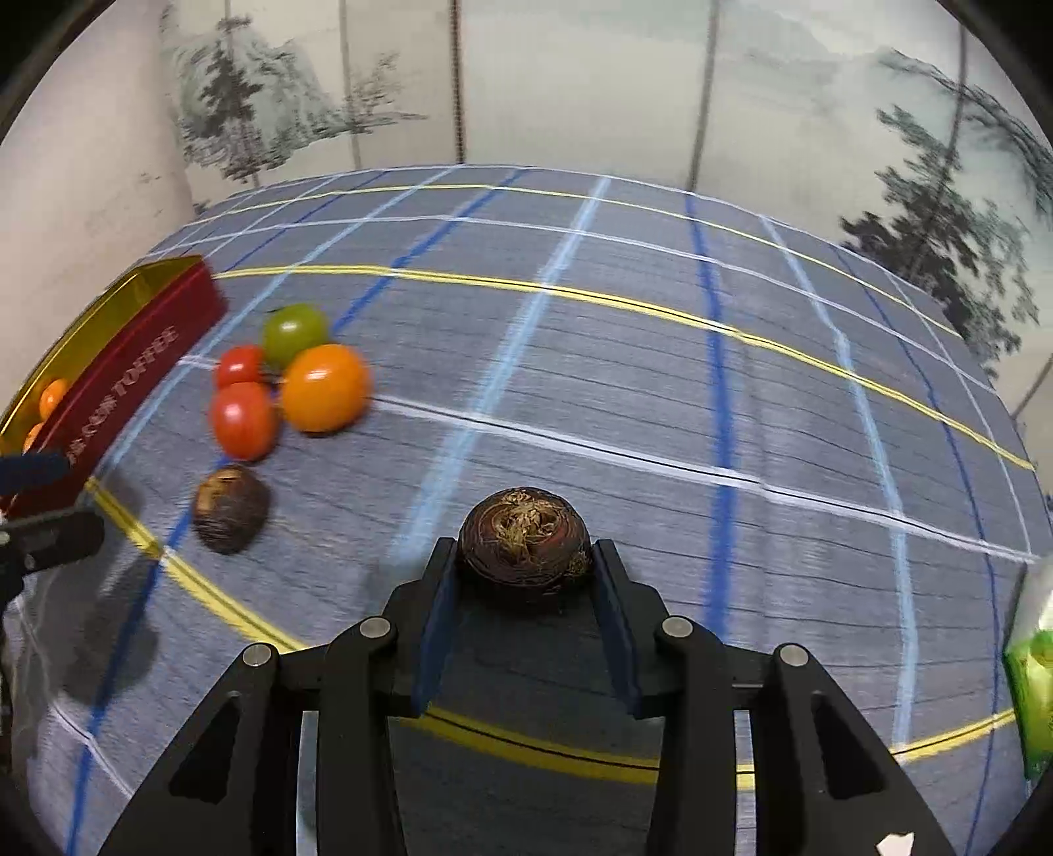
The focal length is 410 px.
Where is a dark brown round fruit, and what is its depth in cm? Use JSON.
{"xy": [524, 535], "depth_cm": 10.1}
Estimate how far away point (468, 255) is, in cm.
26.1
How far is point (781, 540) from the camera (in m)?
0.129
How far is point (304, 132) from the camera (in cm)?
85.5
